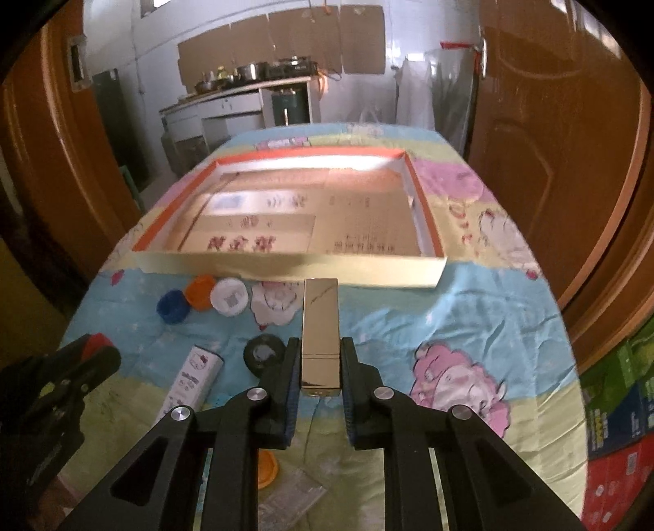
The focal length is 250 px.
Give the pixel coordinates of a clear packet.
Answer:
(290, 496)

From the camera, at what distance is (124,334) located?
17.8 centimetres

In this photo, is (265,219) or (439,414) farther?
(265,219)

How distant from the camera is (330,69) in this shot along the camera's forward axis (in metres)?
1.442

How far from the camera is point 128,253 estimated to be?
0.840ft

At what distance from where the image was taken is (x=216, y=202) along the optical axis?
0.294 m

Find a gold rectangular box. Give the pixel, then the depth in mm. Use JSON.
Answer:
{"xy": [320, 323], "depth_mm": 118}

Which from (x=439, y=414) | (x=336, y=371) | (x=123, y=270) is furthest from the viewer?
(x=123, y=270)

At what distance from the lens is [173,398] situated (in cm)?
13.4

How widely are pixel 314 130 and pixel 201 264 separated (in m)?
0.462

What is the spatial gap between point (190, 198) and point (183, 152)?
1943 mm

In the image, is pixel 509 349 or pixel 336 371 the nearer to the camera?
pixel 336 371

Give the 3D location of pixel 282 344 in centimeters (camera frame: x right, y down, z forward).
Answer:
(-2.6, 4.2, 15.8)

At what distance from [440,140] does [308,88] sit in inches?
48.89

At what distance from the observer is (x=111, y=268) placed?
0.242 meters

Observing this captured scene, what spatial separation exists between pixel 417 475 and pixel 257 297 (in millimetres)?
175

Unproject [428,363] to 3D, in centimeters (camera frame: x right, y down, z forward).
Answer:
(7.0, 5.5, 15.1)

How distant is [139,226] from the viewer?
293 mm

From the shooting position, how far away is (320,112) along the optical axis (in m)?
1.675
